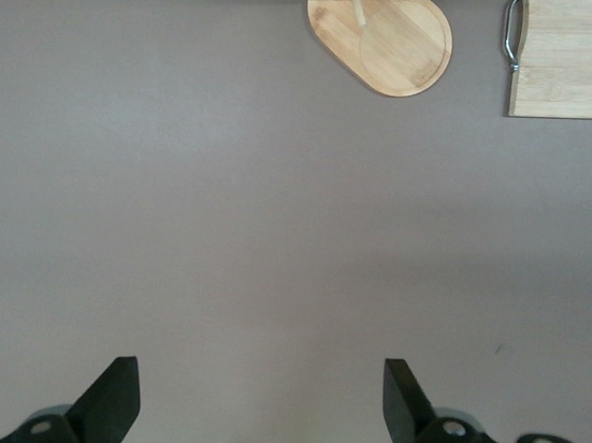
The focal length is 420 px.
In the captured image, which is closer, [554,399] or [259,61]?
[259,61]

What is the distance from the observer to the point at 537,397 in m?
0.674

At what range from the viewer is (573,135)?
23.95 inches

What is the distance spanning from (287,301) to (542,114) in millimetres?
459

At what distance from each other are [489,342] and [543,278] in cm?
12.9

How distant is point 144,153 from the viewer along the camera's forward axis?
62.3 centimetres

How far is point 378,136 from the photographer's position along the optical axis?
0.613 metres

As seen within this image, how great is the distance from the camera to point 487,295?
0.649 metres

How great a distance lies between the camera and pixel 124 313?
2.180 feet

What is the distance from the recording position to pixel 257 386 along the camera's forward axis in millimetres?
680

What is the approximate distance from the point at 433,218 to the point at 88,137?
21.04 inches

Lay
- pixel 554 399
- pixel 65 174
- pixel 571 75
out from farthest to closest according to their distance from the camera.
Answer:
pixel 554 399 > pixel 65 174 > pixel 571 75

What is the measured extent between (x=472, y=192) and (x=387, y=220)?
0.131 meters

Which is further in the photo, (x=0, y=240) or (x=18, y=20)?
(x=0, y=240)

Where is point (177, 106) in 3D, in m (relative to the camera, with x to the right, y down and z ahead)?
(-0.175, -0.170, 0.611)

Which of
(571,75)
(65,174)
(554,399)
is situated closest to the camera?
(571,75)

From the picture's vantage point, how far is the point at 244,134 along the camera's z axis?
2.022ft

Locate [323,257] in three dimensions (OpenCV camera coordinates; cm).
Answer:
(4.3, 5.6, 64.4)

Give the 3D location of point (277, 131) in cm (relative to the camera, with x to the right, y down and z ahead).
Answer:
(-2.7, -13.3, 61.5)

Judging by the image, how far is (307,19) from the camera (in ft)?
1.933

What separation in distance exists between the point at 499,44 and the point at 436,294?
1.227 ft

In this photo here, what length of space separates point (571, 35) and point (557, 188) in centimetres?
20.9
